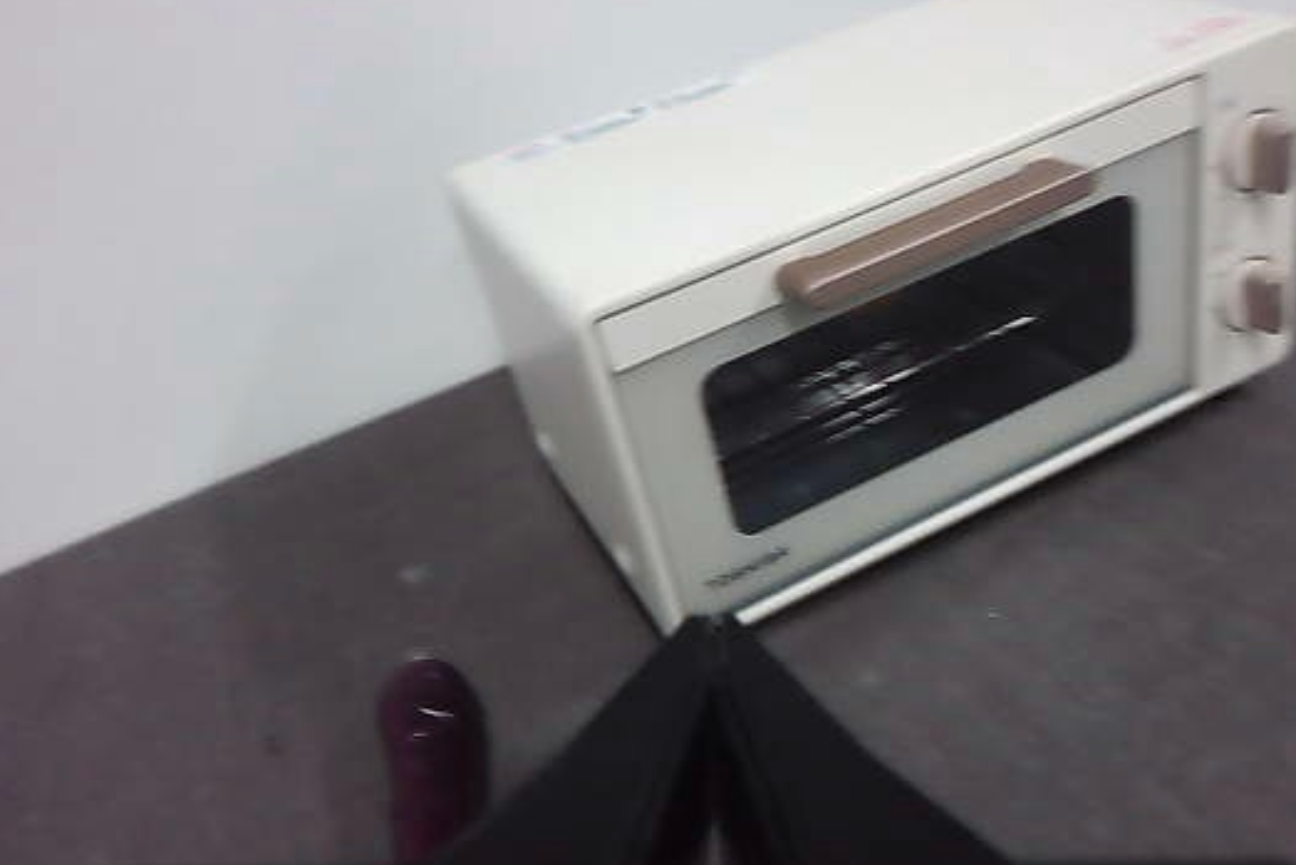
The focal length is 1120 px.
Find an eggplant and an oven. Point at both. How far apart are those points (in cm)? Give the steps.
Eggplant: at (432, 742), depth ≈ 49.1 cm
Oven: at (890, 276), depth ≈ 42.7 cm
Offset across the image ≈ 27.2 cm
Depth offset = 49.1 - 42.7 = 6.4 cm
Total distance = √(offset across the image² + depth offset²) = √(27.2² + 6.4²) = 27.9 cm
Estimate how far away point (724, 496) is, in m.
0.487
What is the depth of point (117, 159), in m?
0.673
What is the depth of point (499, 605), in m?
0.617
